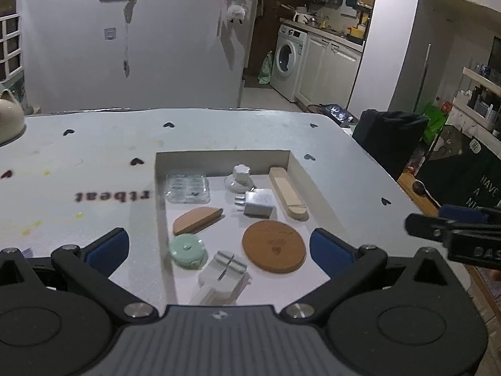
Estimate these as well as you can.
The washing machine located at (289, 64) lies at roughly 2858 mm from the camera.
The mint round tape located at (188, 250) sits 362 mm from the camera.
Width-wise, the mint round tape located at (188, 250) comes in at 52 mm.
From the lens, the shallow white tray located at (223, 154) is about 518 mm away.
